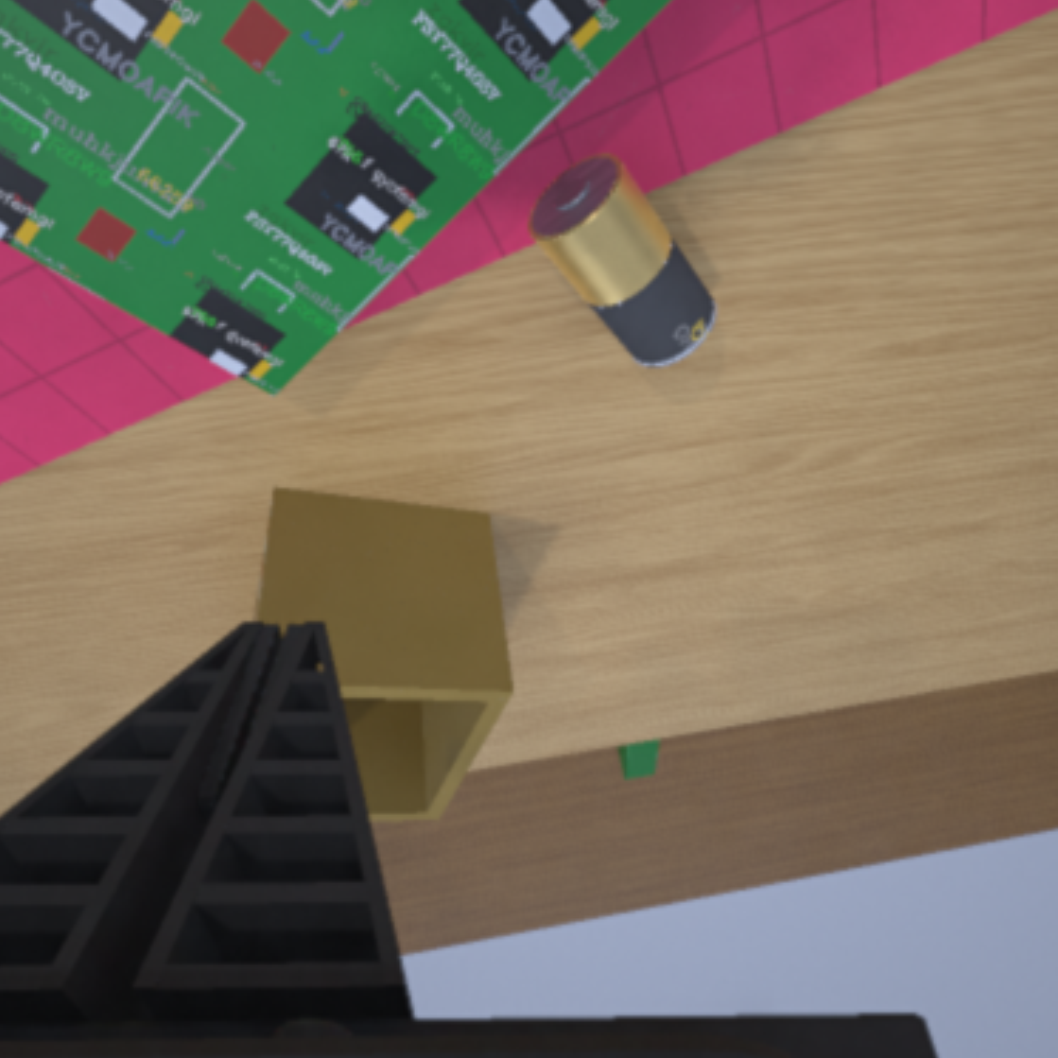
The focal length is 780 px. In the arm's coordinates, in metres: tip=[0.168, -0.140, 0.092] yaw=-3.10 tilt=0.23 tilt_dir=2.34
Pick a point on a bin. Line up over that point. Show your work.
Bin: pixel (395, 633)
Spot straight below the gripper: (331, 127)
Error right in the picture ≈ -0.006 m, after correcting for the viewing angle (in raw pixels, the point is right of the landing spot)
Error up in the picture ≈ -0.162 m
Picture right, in the arm's axes = (cos(yaw), sin(yaw)) = (cos(-3.10), sin(-3.10)) = (-0.999, -0.042)
Picture up, in the arm's axes = (-sin(yaw), cos(yaw)) = (0.042, -0.999)
Move = error right * picture right + error up * picture up = -0.006 * (-0.999, -0.042) + (-0.162) * (0.042, -0.999) = (-0.001, 0.162) m
New position = tip + move = (0.168, -0.140) + (-0.001, 0.162) = (0.167, 0.022) m
Length of the move = sqrt((-0.001)^2 + 0.162^2) = 0.162 m
Lined up before the move (within 0.02 m)? 0.162 >= 0.02, so no
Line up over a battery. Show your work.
Battery: pixel (622, 262)
Spot straight below the gripper: (331, 127)
Error right in the picture ≈ 0.076 m
Error up in the picture ≈ -0.036 m
Picture right, in the arm's axes = (cos(yaw), sin(yaw)) = (cos(-3.10), sin(-3.10)) = (-0.999, -0.042)
Picture up, in the arm's axes = (-sin(yaw), cos(yaw)) = (0.042, -0.999)
Move = error right * picture right + error up * picture up = 0.076 * (-0.999, -0.042) + (-0.036) * (0.042, -0.999) = (-0.077, 0.033) m
New position = tip + move = (0.168, -0.140) + (-0.077, 0.033) = (0.091, -0.107) m
Length of the move = sqrt((-0.077)^2 + 0.033^2) = 0.084 m
Lined up before the move (within 0.02 m)? 0.084 >= 0.02, so no
